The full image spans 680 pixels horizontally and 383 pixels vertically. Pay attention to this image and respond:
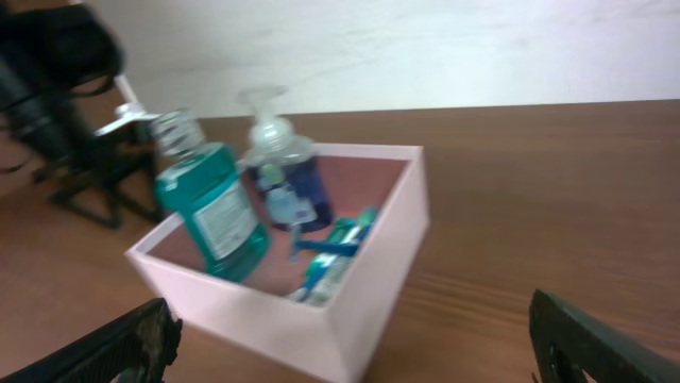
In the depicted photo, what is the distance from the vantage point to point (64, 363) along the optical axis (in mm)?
61

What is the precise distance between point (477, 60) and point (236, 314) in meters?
0.515

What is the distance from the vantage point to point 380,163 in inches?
13.69

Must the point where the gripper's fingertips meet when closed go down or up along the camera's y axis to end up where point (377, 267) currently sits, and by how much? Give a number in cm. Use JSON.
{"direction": "down", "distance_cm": 2.1}

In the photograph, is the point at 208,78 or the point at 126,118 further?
the point at 208,78

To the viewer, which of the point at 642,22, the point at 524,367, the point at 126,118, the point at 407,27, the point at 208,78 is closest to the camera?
the point at 524,367

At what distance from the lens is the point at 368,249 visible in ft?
0.761

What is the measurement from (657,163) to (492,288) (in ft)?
0.847

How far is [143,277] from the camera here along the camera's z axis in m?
0.394

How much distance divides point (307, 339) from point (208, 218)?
0.487 ft

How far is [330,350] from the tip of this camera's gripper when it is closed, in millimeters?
138

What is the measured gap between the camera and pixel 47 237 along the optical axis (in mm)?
525

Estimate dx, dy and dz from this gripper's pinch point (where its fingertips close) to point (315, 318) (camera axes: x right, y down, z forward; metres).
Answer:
(-0.013, 0.040, 0.105)

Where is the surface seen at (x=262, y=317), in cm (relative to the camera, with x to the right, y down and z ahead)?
(-5.0, 8.6, 23.3)

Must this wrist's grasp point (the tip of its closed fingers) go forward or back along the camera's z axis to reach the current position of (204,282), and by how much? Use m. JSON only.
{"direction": "forward", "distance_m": 0.145}

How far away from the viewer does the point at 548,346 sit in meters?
0.084

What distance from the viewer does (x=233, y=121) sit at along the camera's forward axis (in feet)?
2.632

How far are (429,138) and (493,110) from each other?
0.132m

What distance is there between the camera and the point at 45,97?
316 mm

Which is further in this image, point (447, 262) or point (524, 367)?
point (447, 262)

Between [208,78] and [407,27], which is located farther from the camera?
[208,78]

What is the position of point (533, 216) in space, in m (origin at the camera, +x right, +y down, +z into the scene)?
(0.197, 0.026, 0.342)

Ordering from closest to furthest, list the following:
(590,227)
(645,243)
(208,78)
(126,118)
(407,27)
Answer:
(645,243), (590,227), (126,118), (407,27), (208,78)

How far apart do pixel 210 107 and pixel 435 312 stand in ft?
2.511

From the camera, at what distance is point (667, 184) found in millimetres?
339

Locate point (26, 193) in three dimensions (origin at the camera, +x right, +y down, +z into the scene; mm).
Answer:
(-644, 6, 707)

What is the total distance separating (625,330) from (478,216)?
5.95 inches
